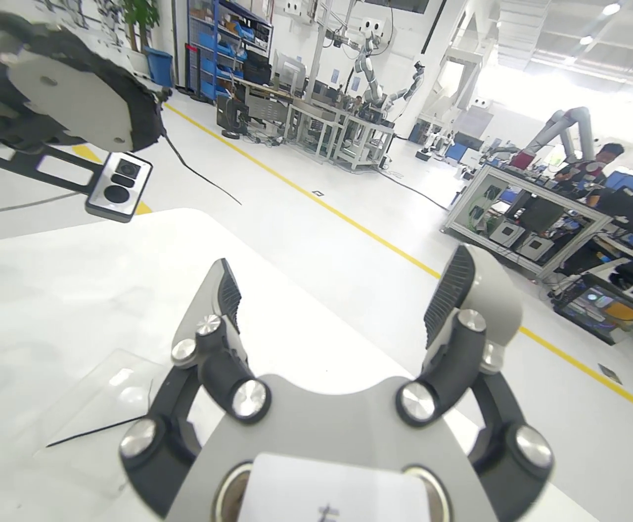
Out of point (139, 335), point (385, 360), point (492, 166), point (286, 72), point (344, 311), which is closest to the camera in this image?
point (139, 335)

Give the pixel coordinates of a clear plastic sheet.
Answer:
(119,375)

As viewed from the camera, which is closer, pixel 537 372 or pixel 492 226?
pixel 537 372

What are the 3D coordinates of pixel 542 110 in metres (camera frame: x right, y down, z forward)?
(4.592, -2.972, 4.877)

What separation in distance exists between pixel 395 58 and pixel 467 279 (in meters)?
6.686

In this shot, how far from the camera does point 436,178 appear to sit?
5351mm

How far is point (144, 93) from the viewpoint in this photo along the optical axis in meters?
0.136

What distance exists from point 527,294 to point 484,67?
18.893ft

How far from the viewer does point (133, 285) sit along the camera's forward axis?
364 mm

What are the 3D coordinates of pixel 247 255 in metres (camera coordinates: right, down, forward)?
(-0.210, 0.027, 0.520)

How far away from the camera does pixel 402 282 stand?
1.872 m

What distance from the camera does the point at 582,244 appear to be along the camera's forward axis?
7.427 feet

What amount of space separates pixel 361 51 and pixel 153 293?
397.0 centimetres

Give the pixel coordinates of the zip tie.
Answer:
(184,163)

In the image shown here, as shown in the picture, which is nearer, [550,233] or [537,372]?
[537,372]

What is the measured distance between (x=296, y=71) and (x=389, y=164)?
2.564 meters

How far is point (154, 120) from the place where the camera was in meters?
0.151

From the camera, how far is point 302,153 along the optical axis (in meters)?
3.835

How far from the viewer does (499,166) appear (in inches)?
102.86
